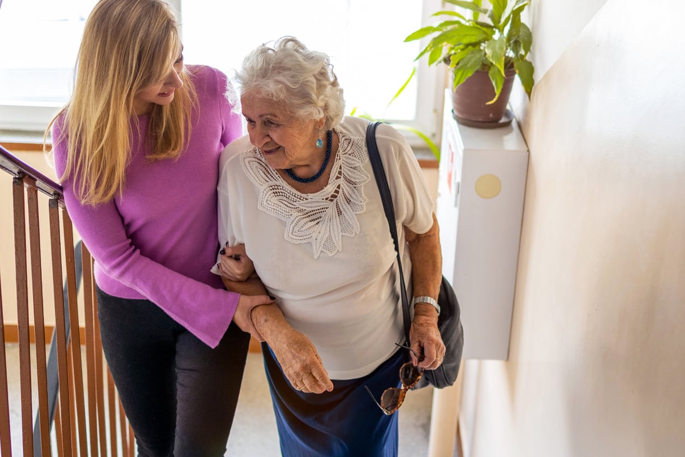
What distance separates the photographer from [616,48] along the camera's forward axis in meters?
1.81

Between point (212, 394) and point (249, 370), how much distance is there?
2.82 m

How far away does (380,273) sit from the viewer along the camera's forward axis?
1896mm

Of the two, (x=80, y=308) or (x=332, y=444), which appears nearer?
(x=332, y=444)

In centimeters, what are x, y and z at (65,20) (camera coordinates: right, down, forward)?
(-138, -104, 435)

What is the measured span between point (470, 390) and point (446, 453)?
0.30m

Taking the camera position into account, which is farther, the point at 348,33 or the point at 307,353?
the point at 348,33

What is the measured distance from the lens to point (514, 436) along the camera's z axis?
8.88 ft

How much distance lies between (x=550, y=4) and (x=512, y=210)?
64 centimetres

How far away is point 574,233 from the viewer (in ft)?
6.92

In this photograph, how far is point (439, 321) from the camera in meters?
2.08

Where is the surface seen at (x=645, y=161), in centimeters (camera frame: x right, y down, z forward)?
(54, -12, 161)

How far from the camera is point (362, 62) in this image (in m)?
4.44

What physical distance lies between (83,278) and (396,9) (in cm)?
249

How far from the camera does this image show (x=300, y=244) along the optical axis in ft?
6.00

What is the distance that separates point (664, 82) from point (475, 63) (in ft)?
3.82

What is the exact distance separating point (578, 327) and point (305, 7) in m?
2.75

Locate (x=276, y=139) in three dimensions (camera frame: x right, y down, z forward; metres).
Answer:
(-0.13, -0.18, 1.75)

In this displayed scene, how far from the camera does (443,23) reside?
2.81 m

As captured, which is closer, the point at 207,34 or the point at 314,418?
the point at 314,418

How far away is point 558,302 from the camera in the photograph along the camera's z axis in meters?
2.26
